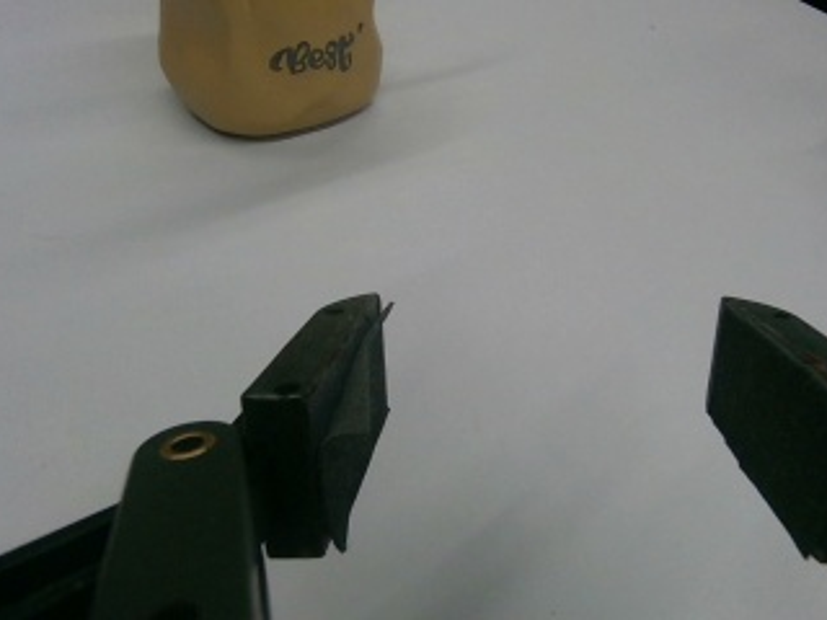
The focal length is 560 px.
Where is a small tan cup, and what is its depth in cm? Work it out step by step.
Location: (270, 63)
Opposite edges: (164, 68), (378, 68)
Span in pixels = 378 - 164 = 214 px
Real span ≈ 8.0 cm
Depth = focal length * real span / span in pixels = 560 * 8.0 / 214 = 20.9 cm
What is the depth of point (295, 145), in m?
0.223
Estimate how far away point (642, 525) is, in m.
0.146
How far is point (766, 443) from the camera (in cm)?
8.5
